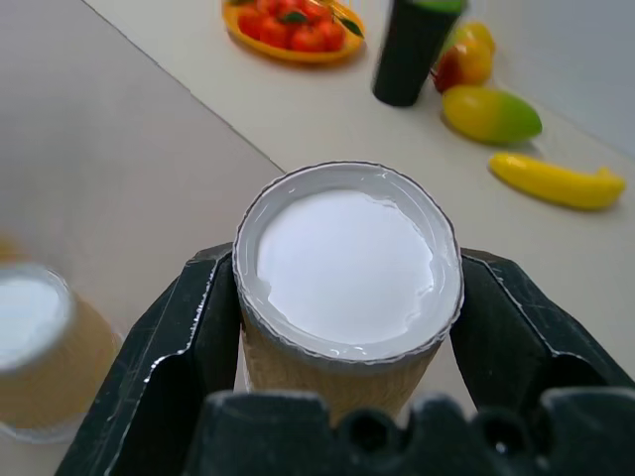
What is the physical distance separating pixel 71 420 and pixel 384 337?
0.665 feet

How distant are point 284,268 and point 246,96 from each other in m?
0.393

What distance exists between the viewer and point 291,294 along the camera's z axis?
8.0cm

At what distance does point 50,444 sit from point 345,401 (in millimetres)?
203

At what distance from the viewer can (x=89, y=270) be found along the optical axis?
26.8 centimetres

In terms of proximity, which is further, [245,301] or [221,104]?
[221,104]

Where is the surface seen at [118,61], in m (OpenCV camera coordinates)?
(-0.220, -0.194, 0.434)

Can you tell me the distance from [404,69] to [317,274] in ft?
1.361

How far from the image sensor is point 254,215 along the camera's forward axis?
0.292ft

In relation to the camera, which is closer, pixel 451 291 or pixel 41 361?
pixel 451 291

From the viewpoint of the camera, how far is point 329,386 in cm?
7.9

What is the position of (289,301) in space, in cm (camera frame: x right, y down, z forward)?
(-0.5, 1.3, 7.9)

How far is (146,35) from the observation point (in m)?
0.478

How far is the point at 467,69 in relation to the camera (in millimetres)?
468

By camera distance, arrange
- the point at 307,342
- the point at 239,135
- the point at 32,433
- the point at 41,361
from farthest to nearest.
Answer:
the point at 239,135 > the point at 32,433 > the point at 41,361 > the point at 307,342

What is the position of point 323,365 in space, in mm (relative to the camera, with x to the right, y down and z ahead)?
(2, 24, 73)

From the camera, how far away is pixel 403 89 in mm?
454

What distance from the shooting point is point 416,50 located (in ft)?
1.366

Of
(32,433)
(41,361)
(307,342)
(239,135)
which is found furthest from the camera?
(239,135)

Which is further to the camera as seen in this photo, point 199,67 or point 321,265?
point 199,67

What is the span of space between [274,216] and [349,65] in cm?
48.1

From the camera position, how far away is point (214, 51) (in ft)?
1.580

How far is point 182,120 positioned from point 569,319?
392mm
